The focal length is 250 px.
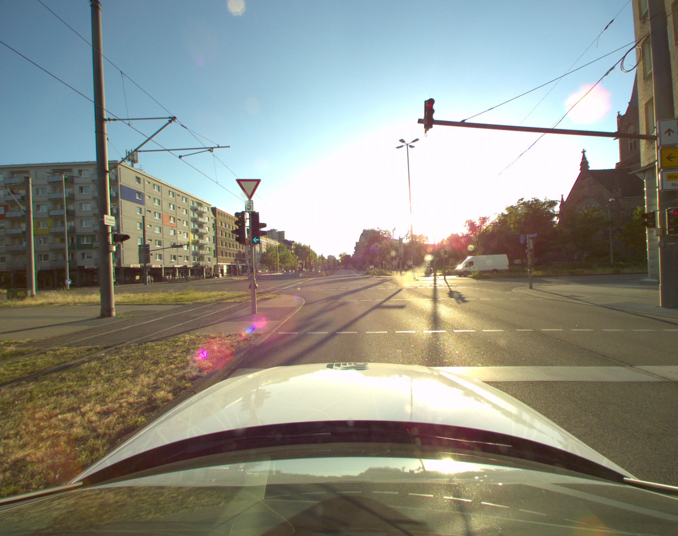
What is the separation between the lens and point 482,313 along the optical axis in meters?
8.15

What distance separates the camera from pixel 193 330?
6601mm

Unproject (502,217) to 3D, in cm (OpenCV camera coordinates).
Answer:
(3690, -1109, 5882)

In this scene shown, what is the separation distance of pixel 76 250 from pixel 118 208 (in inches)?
396

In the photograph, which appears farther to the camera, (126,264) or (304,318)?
(126,264)

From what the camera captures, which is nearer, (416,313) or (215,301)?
(416,313)

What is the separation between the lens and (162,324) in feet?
25.0

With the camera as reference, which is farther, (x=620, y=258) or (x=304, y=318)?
(x=620, y=258)

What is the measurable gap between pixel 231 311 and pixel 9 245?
63.0 metres

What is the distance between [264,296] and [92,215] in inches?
1923

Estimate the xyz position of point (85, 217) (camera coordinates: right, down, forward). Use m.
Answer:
(-44.01, -8.26, 43.24)

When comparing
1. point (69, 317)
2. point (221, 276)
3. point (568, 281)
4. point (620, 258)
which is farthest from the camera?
point (221, 276)

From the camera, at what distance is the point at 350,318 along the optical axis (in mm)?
7573

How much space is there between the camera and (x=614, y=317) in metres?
7.37

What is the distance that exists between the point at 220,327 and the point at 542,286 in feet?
65.9

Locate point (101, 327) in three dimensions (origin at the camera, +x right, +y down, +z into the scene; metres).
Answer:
(-7.08, 1.77, 7.41)

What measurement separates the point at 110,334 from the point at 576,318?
41.7ft

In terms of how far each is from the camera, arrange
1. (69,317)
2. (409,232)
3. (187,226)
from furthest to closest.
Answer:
(187,226) → (409,232) → (69,317)

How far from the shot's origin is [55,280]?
4341cm

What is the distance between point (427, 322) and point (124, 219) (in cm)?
5566

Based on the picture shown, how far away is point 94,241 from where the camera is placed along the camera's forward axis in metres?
43.1

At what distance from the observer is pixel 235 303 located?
12.2 m

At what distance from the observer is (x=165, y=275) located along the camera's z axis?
56.9 meters
